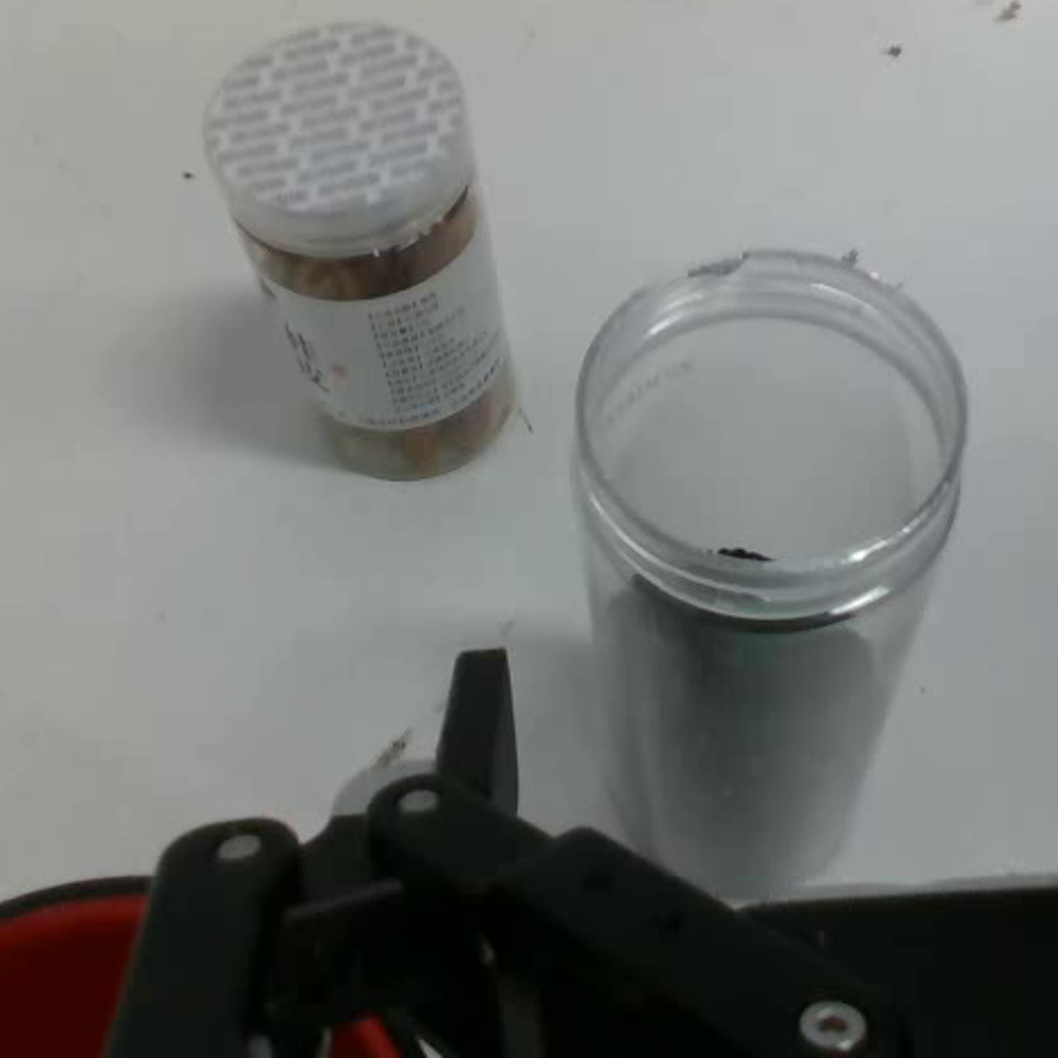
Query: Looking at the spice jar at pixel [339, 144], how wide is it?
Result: 58 mm
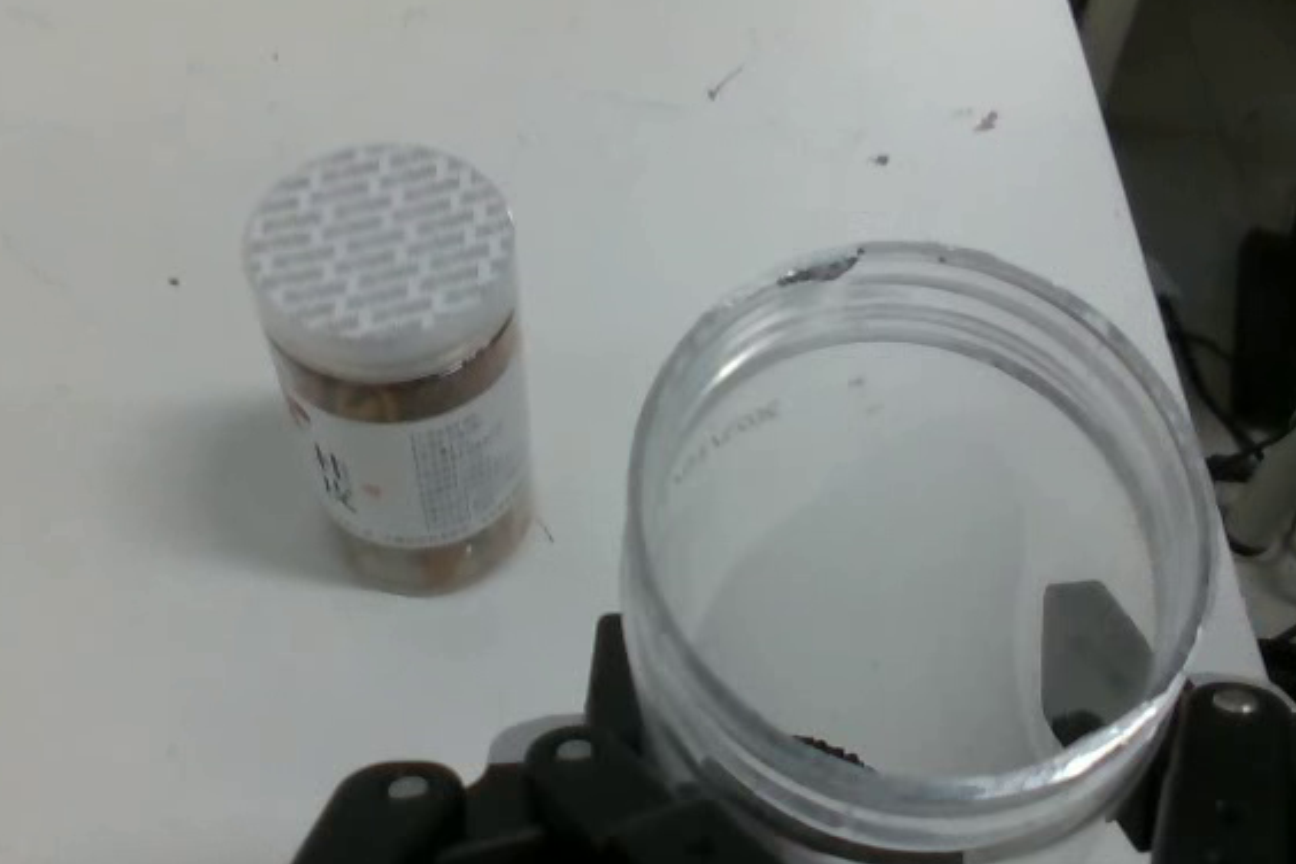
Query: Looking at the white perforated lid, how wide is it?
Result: 61 mm
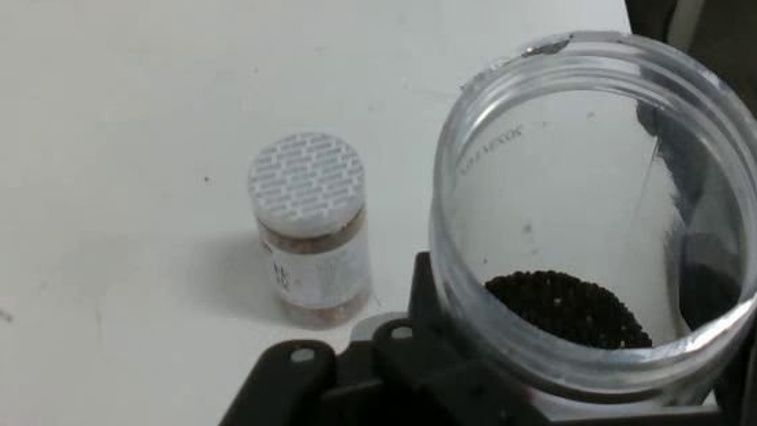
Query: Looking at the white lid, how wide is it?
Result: 61 mm
